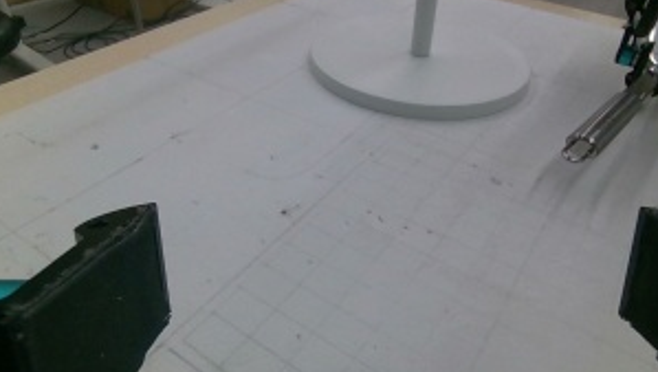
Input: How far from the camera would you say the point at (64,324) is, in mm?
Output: approximately 63 millimetres
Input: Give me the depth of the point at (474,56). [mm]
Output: approximately 463 millimetres
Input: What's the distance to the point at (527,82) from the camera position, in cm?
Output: approximately 42.1 centimetres
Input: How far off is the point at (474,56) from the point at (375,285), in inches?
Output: approximately 11.8 inches
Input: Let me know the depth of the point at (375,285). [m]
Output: approximately 0.255 metres
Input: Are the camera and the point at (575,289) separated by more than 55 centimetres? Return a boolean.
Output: false
